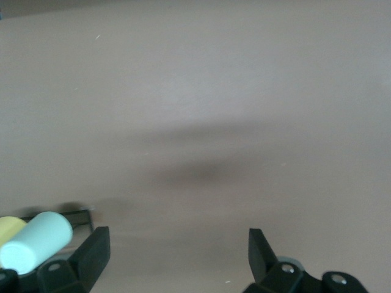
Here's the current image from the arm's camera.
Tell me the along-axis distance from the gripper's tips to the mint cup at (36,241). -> 0.201 metres
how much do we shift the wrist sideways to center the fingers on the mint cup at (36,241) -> 0.244 metres left
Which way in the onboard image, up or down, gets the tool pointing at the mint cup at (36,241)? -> down
